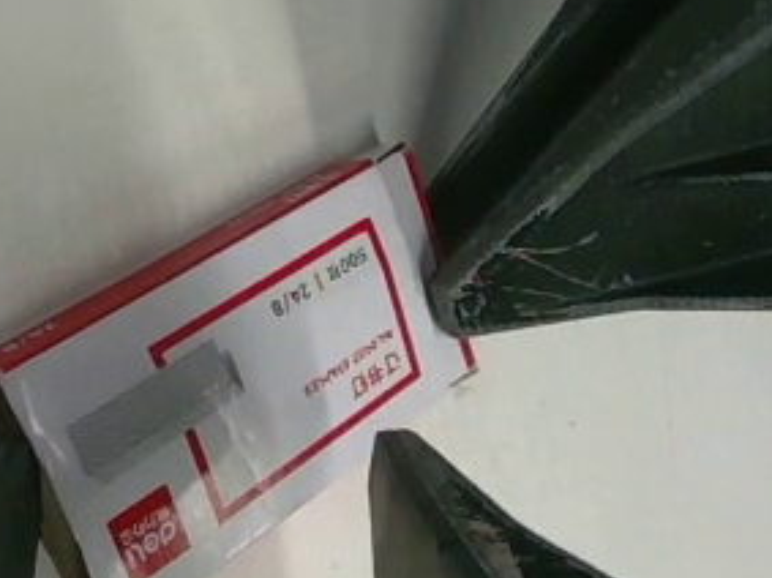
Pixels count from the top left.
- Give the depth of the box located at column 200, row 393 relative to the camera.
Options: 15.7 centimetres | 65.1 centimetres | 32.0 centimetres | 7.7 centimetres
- 15.7 centimetres
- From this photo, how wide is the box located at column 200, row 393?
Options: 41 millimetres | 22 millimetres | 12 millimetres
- 41 millimetres
